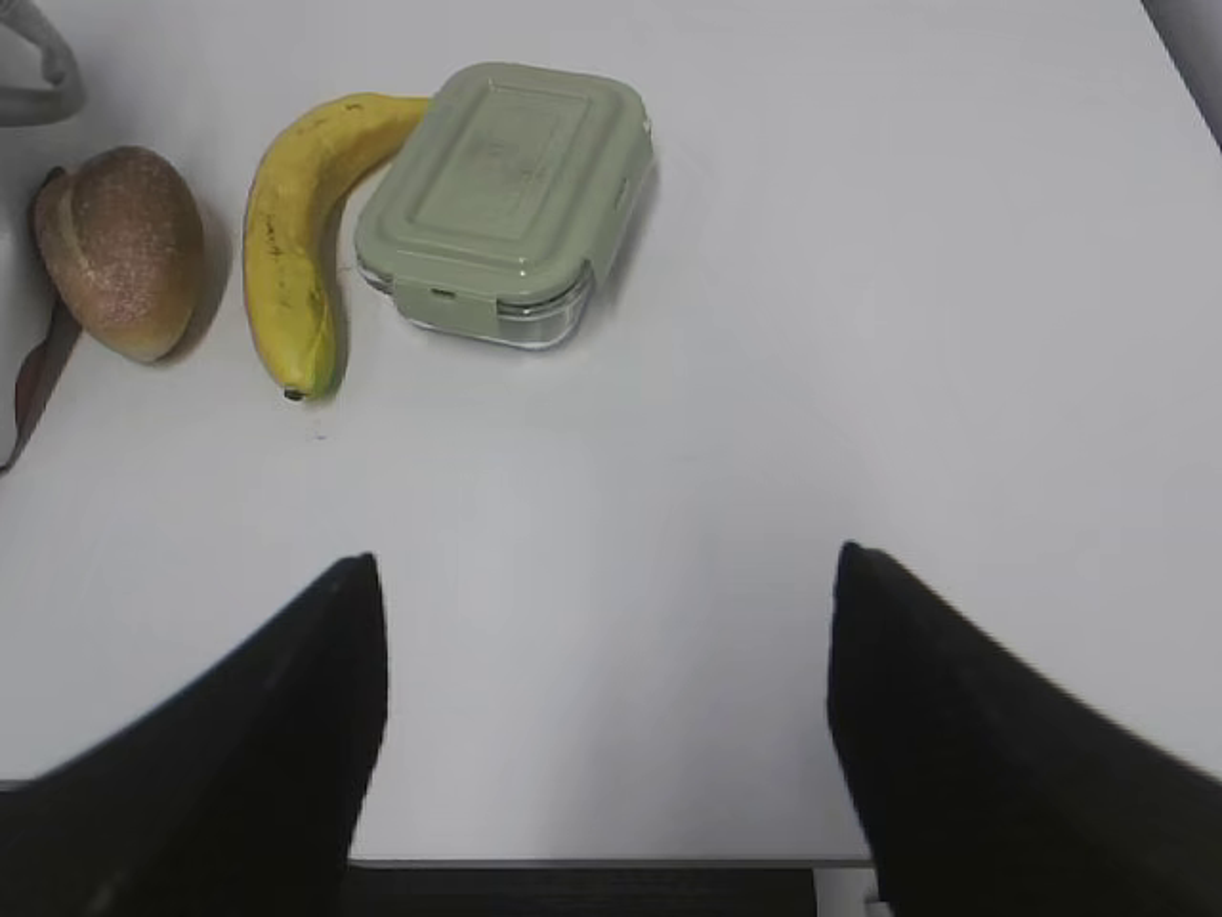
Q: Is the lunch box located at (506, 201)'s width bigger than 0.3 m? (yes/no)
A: no
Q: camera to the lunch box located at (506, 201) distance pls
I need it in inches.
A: approximately 15.5 in
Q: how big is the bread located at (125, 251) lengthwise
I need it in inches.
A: approximately 3.6 in
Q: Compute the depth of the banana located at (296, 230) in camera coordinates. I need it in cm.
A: approximately 43.0 cm
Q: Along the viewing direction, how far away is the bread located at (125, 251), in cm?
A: approximately 39.9 cm
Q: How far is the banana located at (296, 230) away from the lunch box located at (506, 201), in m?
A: approximately 0.106 m
